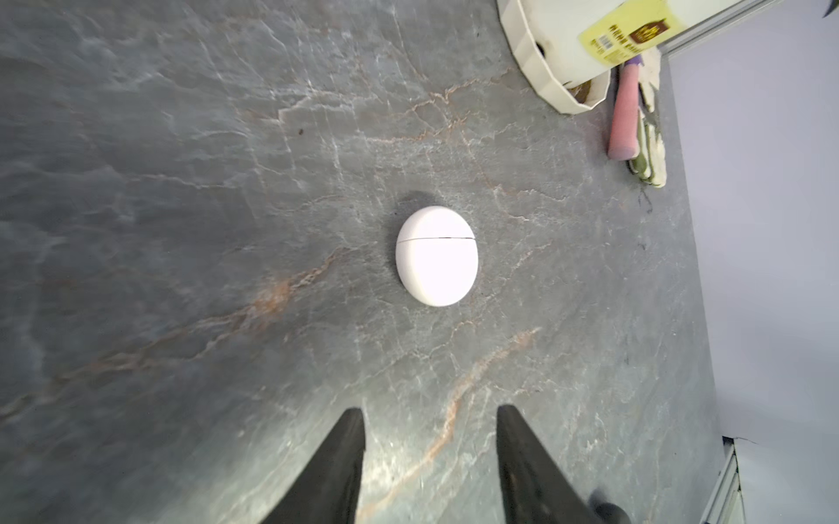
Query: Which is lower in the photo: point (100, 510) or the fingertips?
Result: point (100, 510)
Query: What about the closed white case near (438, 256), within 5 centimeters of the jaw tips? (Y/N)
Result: N
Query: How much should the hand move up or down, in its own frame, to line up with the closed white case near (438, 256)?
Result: up by 2.2 centimeters
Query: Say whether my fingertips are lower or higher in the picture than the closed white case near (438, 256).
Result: lower
